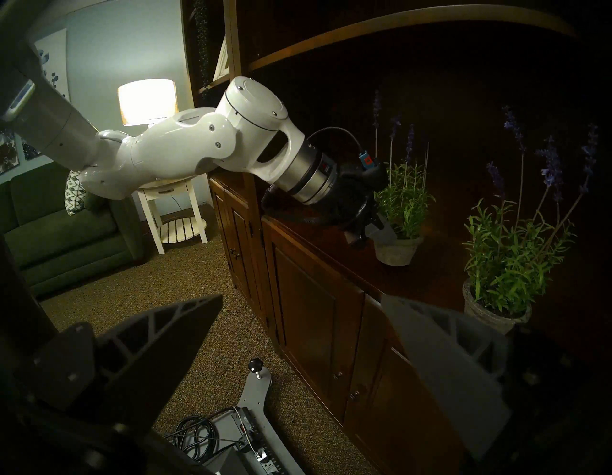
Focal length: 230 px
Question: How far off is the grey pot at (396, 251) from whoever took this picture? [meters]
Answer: 0.410 m.

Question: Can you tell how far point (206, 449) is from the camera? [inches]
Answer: 25.9 in.

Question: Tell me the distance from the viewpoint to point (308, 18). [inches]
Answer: 21.9 in.

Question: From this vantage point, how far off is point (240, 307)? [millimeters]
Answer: 1381 mm.

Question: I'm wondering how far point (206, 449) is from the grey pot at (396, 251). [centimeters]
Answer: 89.4 cm.

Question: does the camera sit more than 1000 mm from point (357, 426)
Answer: No.

